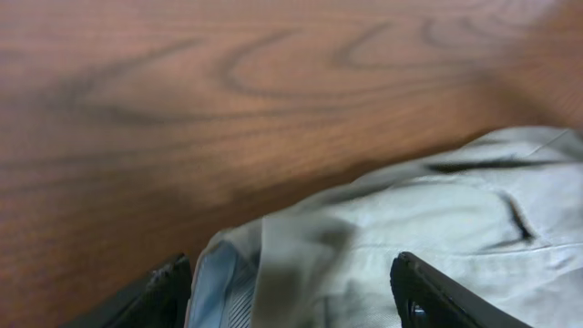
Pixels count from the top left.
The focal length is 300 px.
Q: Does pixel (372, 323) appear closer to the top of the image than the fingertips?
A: No.
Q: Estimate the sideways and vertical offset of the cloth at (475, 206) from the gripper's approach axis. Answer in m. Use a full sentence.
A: Move the gripper 0.108 metres to the right and 0.027 metres down.
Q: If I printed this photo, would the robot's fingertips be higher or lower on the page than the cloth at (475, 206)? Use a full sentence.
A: The robot's fingertips are lower in the photo.
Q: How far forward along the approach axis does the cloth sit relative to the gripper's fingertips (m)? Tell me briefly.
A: About 0.075 metres.
